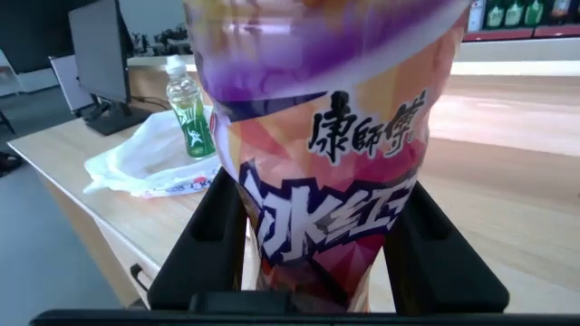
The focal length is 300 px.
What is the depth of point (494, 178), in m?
0.405
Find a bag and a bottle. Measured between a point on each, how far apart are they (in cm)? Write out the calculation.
Bag: at (146, 167), depth ≈ 60.6 cm
Bottle: at (184, 94), depth ≈ 58.6 cm
Difference in the image plane ≈ 17.0 cm
Depth difference = 60.6 − 58.6 = 2.0 cm
Distance = √(difference in the image plane² + depth difference²) = √(17.0² + 2.0²) = 17.1 cm
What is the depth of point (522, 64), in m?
0.409
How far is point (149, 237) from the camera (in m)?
0.427
